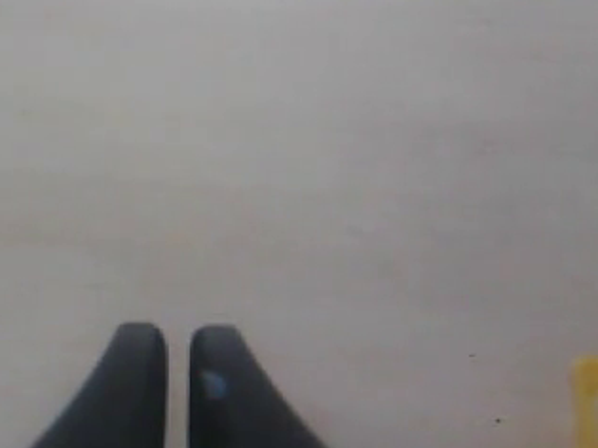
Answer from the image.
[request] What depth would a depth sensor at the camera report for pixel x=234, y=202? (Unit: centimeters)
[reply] About 44.5 centimeters
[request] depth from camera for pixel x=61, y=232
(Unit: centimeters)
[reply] About 41.6 centimeters
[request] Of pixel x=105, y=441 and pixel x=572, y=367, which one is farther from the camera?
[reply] Pixel x=572, y=367
